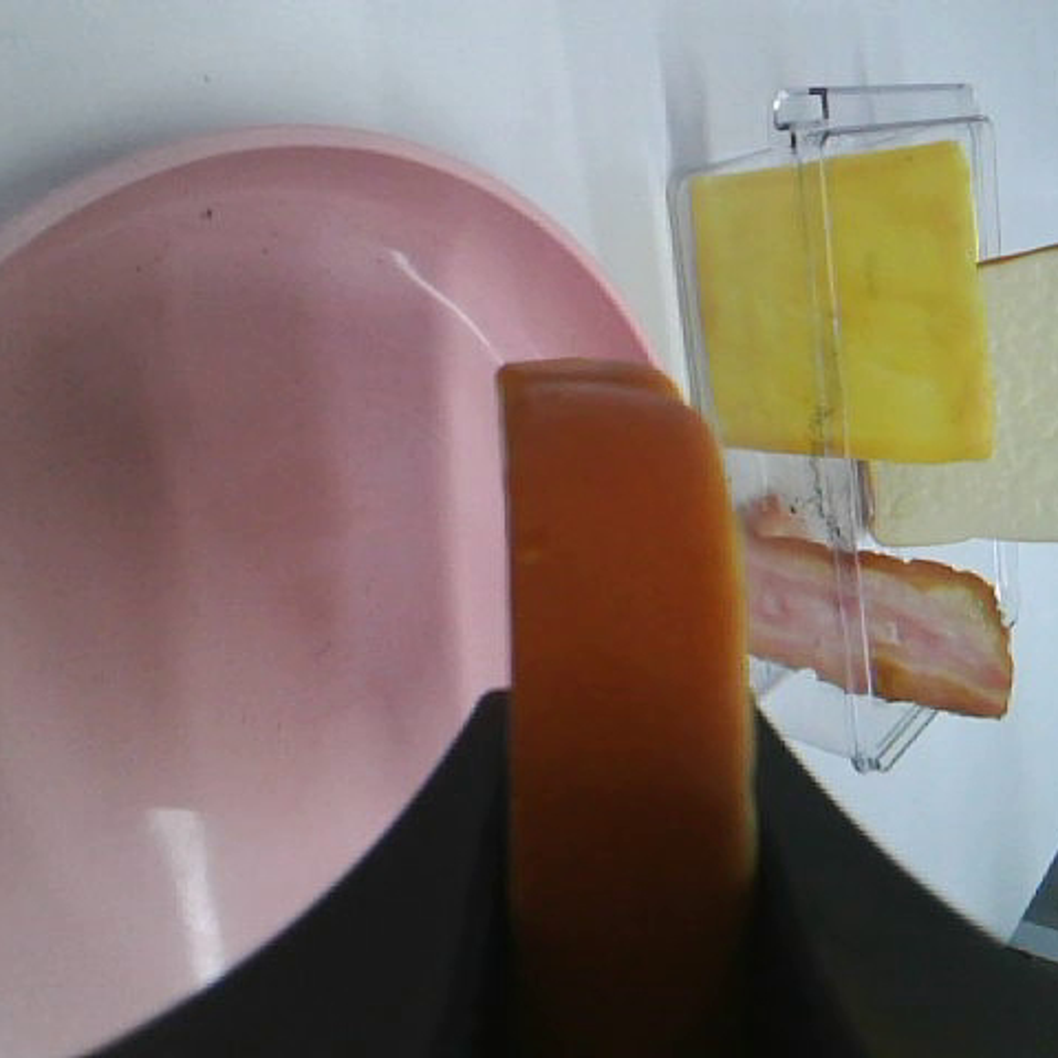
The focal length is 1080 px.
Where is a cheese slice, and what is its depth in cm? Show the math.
Position in the image: (836, 265)
Edge pixels: (825, 162), (855, 458)
Apparent size = √((855 − 825)² + (458 − 162)²) = 298 px
True size ≈ 7.9 cm
Distance = focal length × true size / apparent size = 1080 × 7.9 / 298 = 28.6 cm
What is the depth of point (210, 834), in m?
0.202
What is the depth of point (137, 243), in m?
0.179
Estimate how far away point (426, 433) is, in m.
0.239
